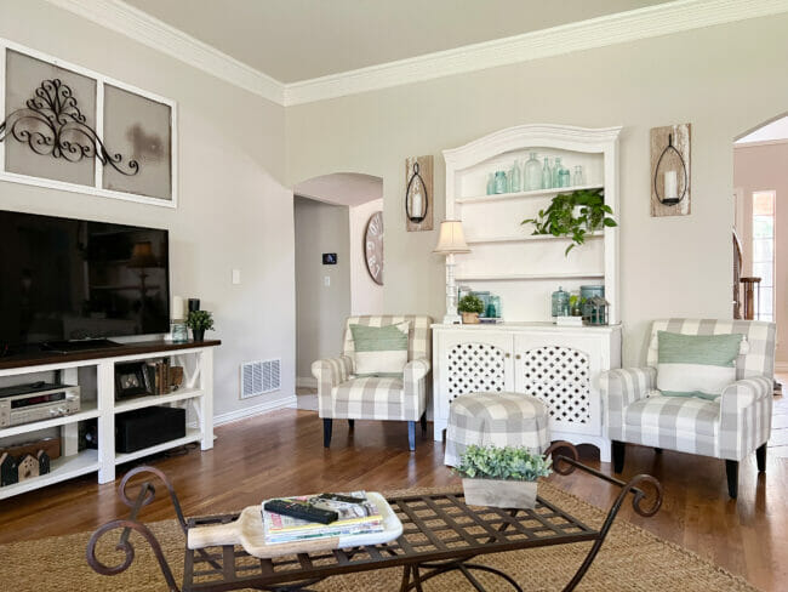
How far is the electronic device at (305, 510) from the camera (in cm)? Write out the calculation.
Opposite edges: (265, 502), (337, 519)
Physical size ≈ 20.1 cm
Apparent size = sqrt((337 - 265)^2 + (519 - 502)^2) = 74 px
Focal length ≈ 580 px
Depth = focal length * physical size / apparent size = 580 * 20.1 / 74 = 157.5 cm
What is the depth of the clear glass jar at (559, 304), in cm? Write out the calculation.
Opposite edges: (560, 287), (560, 316)
Physical size ≈ 20.2 cm
Apparent size = 316 - 287 = 29 px
Depth = focal length * physical size / apparent size = 580 * 20.2 / 29 = 404.0 cm
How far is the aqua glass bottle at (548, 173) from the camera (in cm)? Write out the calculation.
Opposite edges: (548, 157), (546, 189)
Physical size ≈ 23.1 cm
Apparent size = sqrt((548 - 546)^2 + (189 - 157)^2) = 32 px
Depth = focal length * physical size / apparent size = 580 * 23.1 / 32 = 418.7 cm
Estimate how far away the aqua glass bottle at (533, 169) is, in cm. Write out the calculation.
Opposite edges: (533, 152), (533, 190)
Physical size ≈ 26.9 cm
Apparent size = 190 - 152 = 38 px
Depth = focal length * physical size / apparent size = 580 * 26.9 / 38 = 410.6 cm
